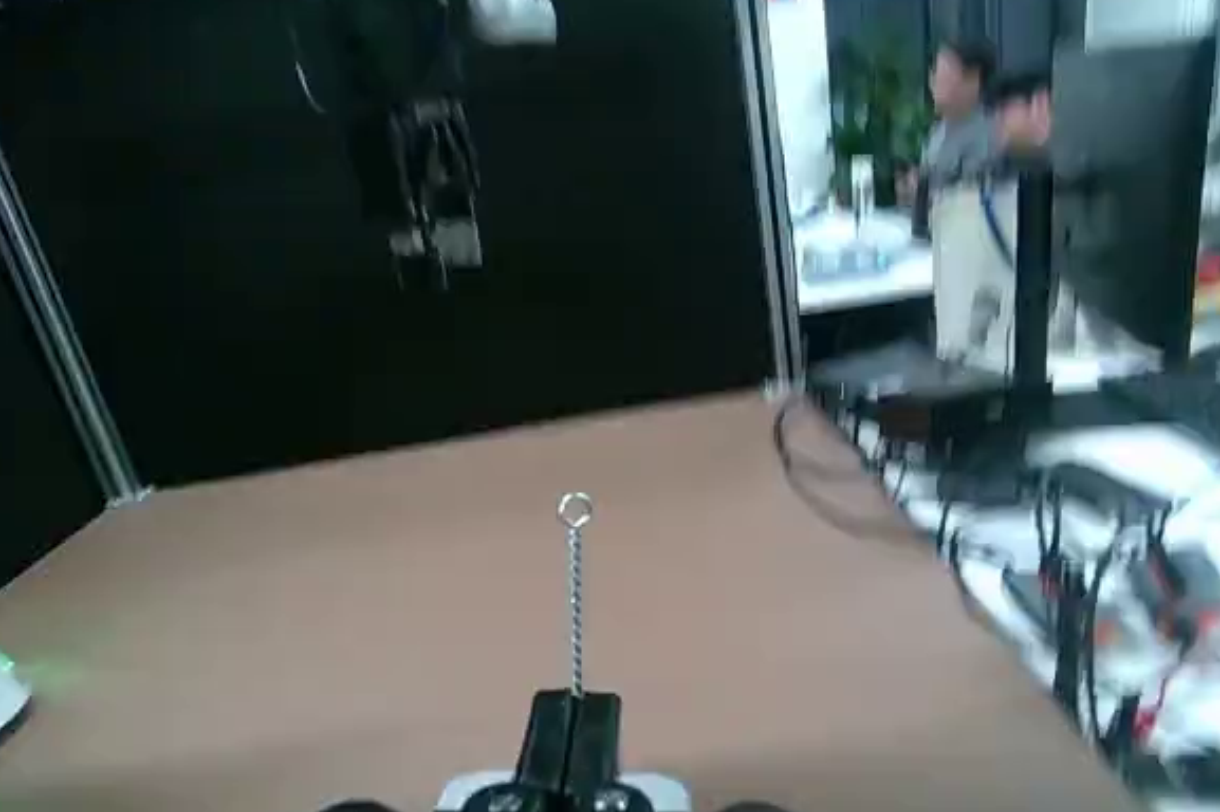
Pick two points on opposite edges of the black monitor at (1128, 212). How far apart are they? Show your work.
Real size ≈ 30.3 cm
Endpoints: (1124, 331), (1135, 48)
Size in the image = √((1135 − 1124)² + (331 − 48)²) = 283 px
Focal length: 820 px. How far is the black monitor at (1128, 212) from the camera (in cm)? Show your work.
Distance from the camera = focal length × real size / size in the image = 820 × 30.3 / 283 = 87.8 cm
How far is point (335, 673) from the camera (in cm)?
79.9
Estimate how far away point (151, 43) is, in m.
1.158
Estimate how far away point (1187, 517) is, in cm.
81.7
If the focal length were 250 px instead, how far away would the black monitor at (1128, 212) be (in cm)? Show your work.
Distance from the camera = focal length × real size / size in the image = 250 × 30.3 / 283 = 26.8 cm
